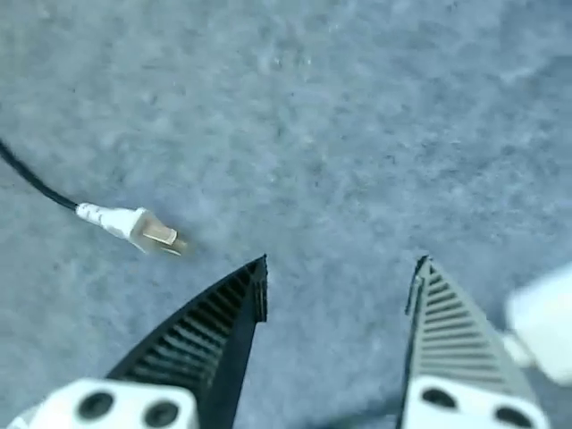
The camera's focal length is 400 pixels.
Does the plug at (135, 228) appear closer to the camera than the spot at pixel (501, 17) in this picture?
No.
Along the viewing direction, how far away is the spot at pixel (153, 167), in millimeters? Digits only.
177
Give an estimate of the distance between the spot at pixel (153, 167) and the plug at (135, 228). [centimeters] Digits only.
3.1
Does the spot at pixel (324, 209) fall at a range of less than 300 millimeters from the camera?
Yes.
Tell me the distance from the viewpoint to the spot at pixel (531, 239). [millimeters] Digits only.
136
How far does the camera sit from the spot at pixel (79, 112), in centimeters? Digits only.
18.3
